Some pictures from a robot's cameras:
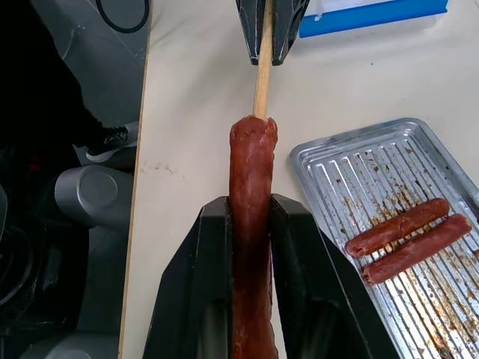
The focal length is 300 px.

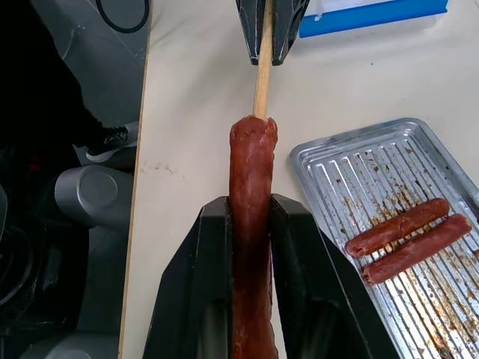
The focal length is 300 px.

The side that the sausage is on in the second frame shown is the right.
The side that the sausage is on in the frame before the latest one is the right.
